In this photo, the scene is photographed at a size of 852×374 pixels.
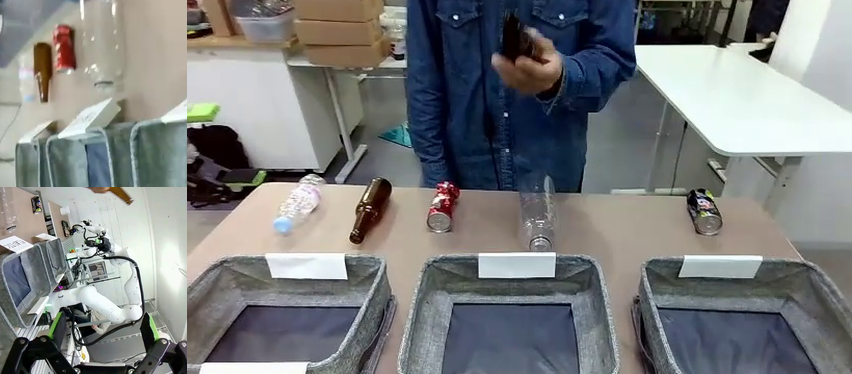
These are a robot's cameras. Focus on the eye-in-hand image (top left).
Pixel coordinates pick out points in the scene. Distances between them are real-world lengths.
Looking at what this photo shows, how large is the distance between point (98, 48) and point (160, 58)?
0.217m

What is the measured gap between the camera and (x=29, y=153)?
1.007 m

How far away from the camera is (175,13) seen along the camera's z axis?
0.505 m

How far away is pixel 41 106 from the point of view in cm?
102.6

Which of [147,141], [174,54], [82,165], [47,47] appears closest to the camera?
[147,141]

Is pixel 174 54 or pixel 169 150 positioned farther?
pixel 174 54

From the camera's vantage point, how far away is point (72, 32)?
83.5cm

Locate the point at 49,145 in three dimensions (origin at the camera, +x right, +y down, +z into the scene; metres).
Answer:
(-0.112, 0.130, 0.729)

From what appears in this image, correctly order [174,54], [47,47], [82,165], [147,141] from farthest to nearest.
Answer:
[47,47] > [82,165] > [174,54] > [147,141]

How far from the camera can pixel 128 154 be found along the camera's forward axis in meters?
0.513

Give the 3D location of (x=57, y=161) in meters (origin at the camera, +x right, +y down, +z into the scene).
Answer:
(-0.094, 0.172, 0.740)

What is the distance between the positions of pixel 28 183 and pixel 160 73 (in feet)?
2.239

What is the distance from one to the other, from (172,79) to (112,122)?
19.6 centimetres

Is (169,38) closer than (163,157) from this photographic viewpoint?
No

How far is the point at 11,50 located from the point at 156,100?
3.890m

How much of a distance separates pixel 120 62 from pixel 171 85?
6.25 inches

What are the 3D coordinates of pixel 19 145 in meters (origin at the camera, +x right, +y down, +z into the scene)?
(-0.261, 0.176, 1.010)

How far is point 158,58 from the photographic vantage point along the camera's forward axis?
540mm

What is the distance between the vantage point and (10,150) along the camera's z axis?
7.326 ft

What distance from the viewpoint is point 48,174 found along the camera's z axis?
76.9 cm

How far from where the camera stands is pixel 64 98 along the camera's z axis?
0.873 metres

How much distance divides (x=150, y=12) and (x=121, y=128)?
233 millimetres
